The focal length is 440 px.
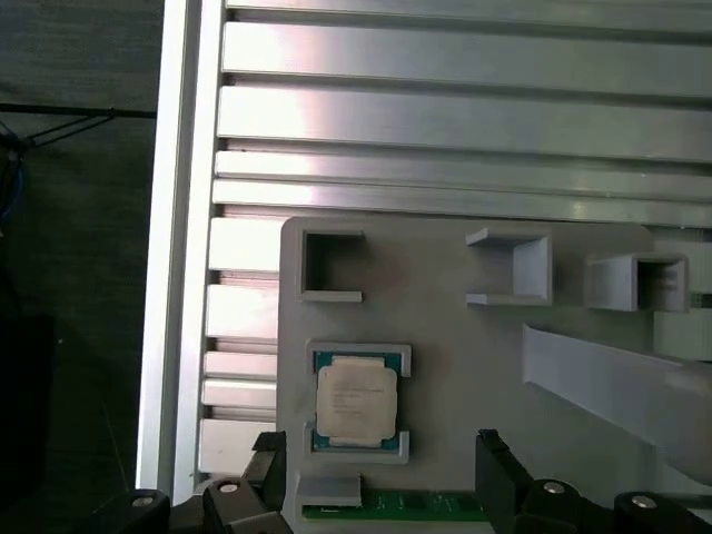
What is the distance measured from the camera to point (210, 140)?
26.5 centimetres

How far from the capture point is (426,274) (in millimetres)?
256

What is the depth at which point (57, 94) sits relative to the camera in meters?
1.15

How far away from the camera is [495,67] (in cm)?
26.6

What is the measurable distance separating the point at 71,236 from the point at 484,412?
47.21 inches

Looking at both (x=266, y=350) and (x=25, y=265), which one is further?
(x=25, y=265)

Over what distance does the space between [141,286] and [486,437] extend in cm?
114.2

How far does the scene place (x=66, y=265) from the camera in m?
1.12

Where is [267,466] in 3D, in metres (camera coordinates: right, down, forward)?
(-0.024, 0.054, 0.121)

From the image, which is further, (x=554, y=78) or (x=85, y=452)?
(x=85, y=452)

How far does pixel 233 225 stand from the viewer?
264 mm

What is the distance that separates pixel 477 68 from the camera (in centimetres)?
26.6

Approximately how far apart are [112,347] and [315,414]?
1053mm

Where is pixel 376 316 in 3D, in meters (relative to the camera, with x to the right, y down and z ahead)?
(0.013, 0.026, 0.255)

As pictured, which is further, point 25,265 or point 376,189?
point 25,265

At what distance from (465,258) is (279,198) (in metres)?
0.12

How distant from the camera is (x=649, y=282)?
23.6 cm

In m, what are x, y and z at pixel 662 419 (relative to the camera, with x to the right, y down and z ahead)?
(0.092, 0.044, 0.130)

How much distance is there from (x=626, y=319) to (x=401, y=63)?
0.20 meters

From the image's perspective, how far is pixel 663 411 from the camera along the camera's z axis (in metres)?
0.13

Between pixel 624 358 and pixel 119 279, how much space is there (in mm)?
1186
